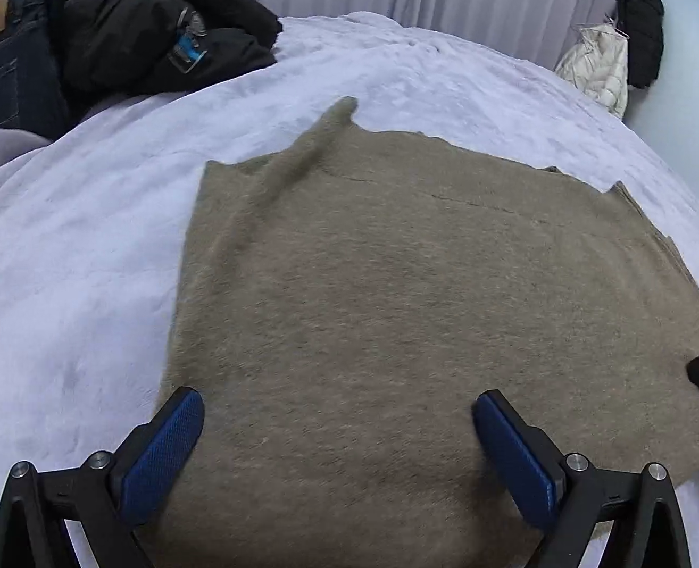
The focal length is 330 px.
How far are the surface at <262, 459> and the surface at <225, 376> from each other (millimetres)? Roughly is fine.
Roughly 32 mm.
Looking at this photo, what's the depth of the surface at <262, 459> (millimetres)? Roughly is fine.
Around 92 mm.
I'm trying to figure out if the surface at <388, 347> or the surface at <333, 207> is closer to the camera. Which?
Going with the surface at <388, 347>.
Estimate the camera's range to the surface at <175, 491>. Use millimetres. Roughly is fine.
Estimated at 79 mm.
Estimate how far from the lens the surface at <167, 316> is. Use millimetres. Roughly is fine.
The surface at <167, 316> sits about 131 mm away.
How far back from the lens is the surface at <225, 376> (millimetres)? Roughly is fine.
Somewhere near 106 mm.
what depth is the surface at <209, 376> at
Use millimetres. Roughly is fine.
That's 105 mm.
